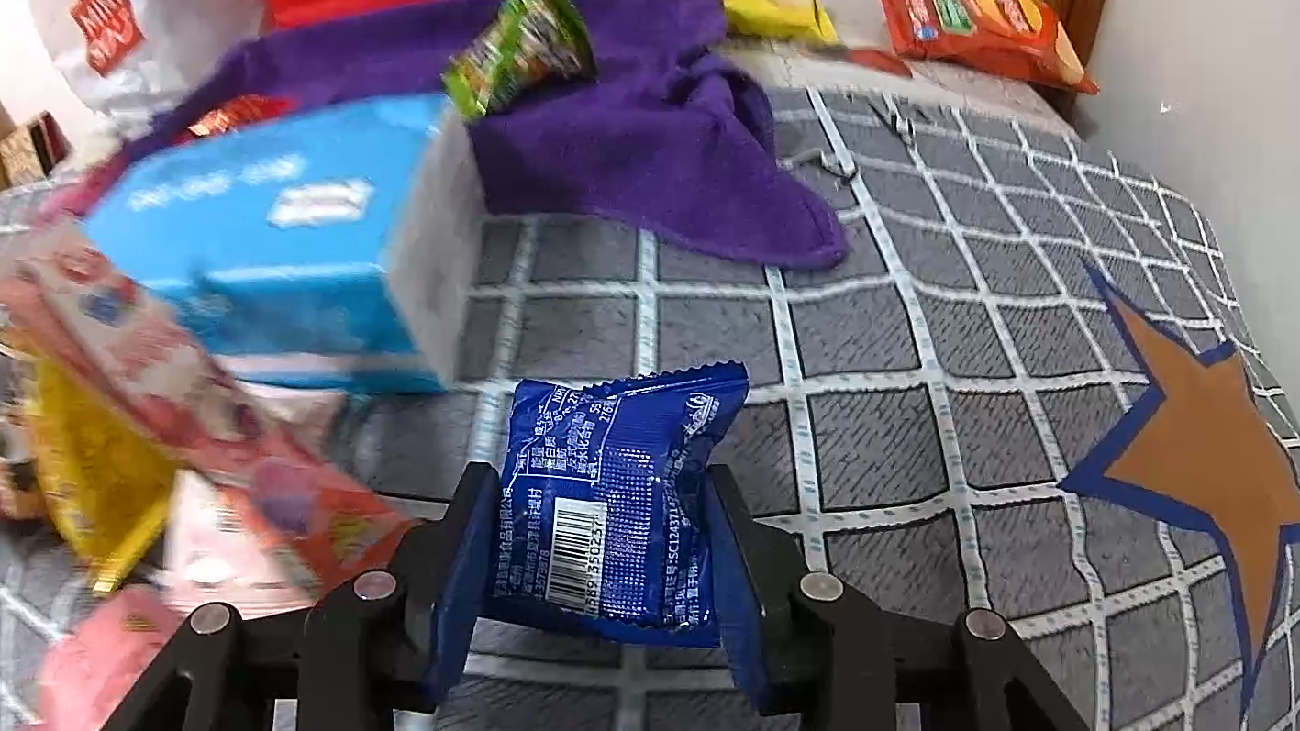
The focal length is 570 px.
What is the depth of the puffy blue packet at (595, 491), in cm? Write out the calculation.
Real size ≈ 4.0 cm
Opposite edges: (501, 480), (703, 505)
Apparent size = √((703 − 501)² + (505 − 480)²) = 204 px
Depth = focal length × real size / apparent size = 570 × 4.0 / 204 = 11.2 cm
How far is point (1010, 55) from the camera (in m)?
0.31
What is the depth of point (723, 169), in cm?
18.0
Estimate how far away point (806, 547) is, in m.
0.12
